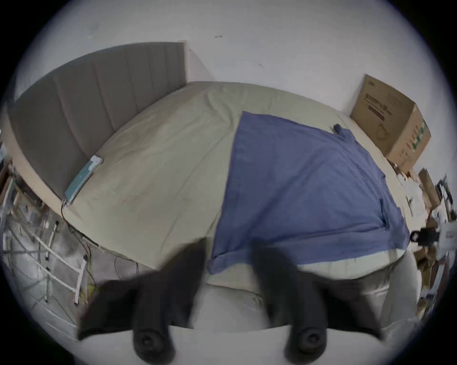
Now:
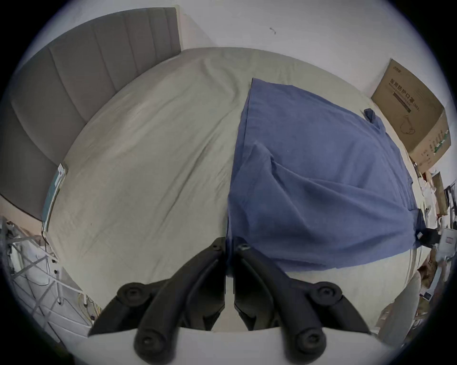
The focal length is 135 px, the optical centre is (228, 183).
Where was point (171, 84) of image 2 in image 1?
[186, 112]
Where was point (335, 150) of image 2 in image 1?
[295, 151]
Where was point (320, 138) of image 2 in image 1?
[284, 145]
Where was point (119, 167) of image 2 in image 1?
[158, 159]
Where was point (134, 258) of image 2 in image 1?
[169, 204]
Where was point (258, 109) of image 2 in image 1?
[245, 131]
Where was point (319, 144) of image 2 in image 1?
[283, 148]
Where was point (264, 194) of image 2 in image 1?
[247, 170]
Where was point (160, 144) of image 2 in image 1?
[187, 148]
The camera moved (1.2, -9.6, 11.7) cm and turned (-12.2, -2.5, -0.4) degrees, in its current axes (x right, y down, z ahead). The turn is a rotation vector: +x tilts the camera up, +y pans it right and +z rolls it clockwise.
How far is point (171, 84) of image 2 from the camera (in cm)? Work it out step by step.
In image 1: (186, 112)
Lens distortion: too large to triangulate
Estimated depth ~ 27.4 cm
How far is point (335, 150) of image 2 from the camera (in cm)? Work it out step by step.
In image 1: (295, 151)
Lens distortion: too large to triangulate
Estimated depth ~ 18.2 cm
